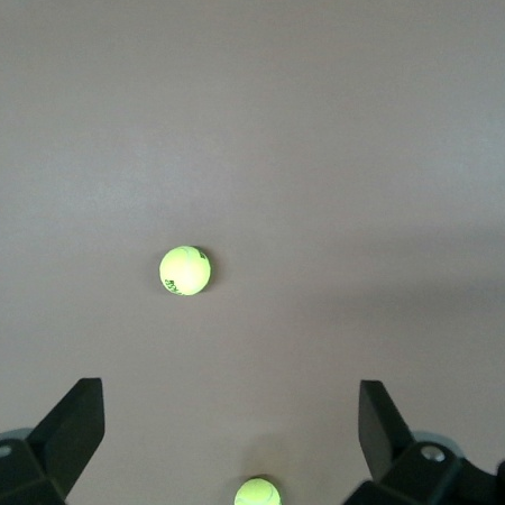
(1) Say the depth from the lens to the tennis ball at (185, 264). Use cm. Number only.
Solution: 58
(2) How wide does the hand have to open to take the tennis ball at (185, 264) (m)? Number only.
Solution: 0.07
